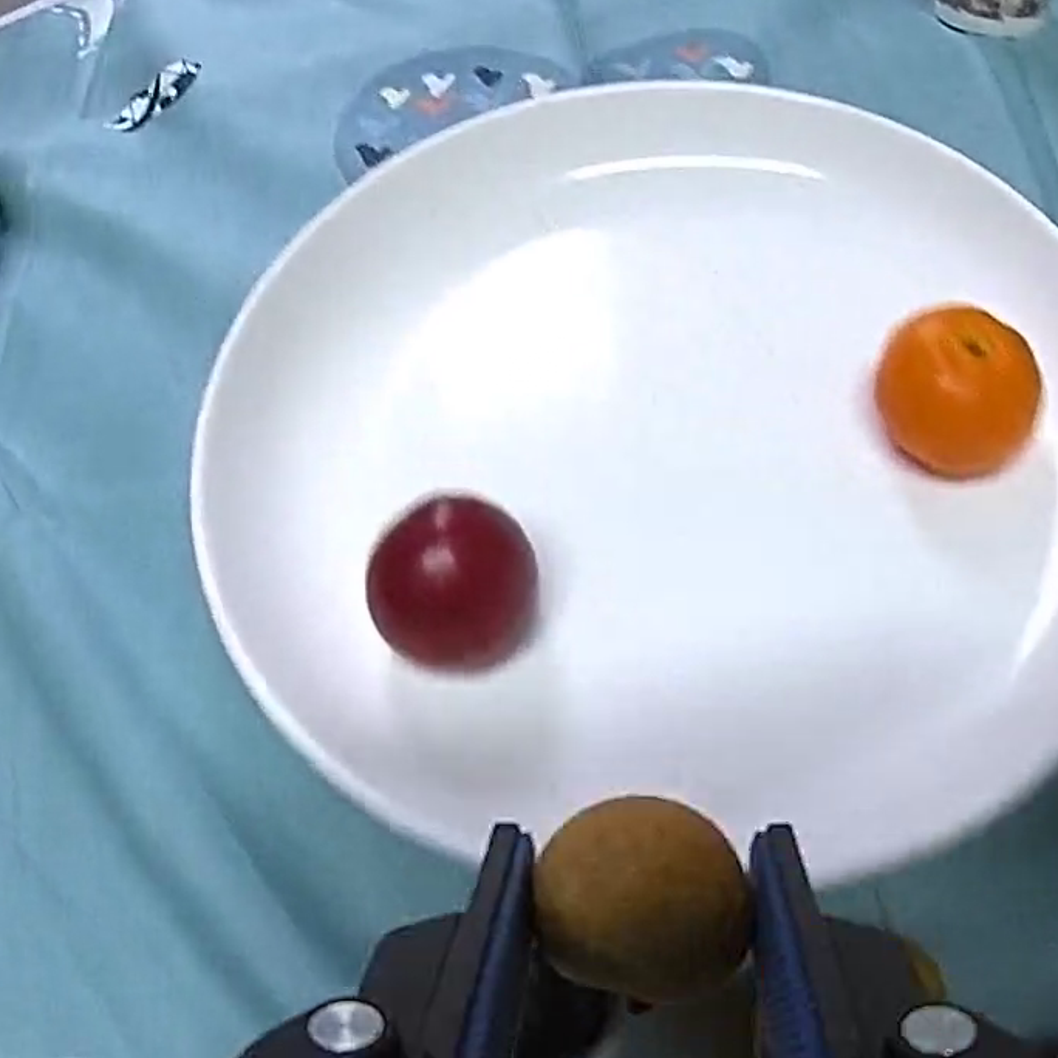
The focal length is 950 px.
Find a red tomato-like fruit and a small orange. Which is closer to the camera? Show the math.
Red tomato-like fruit: at (452, 571), depth ≈ 20.0 cm
Small orange: at (959, 382), depth ≈ 22.0 cm
Depths: 20.0 < 22.0
Closer: red tomato-like fruit
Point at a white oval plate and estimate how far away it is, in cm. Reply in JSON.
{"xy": [616, 313], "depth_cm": 27.1}
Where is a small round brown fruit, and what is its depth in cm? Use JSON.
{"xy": [641, 893], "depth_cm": 10.7}
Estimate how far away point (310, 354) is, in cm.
25.4
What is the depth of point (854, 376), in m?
0.26
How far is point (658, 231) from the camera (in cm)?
28.2
